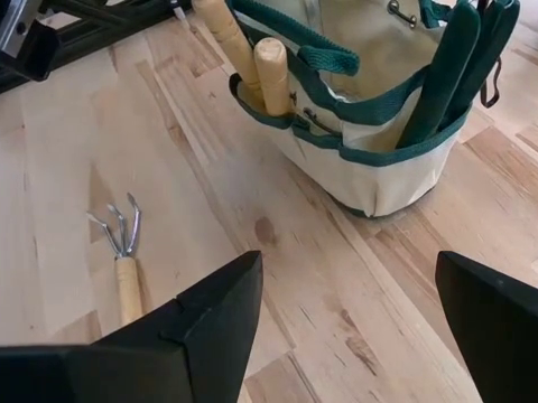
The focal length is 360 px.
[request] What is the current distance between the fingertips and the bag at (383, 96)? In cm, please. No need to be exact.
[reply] About 12 cm.
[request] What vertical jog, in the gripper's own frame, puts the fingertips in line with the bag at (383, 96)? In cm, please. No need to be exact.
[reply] 4 cm up.
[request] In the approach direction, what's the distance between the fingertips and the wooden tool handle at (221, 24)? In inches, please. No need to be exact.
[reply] About 5 in.
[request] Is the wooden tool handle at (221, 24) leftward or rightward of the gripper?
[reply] Left.
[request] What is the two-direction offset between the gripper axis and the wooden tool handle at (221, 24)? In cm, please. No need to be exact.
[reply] 6 cm left, then 8 cm up.
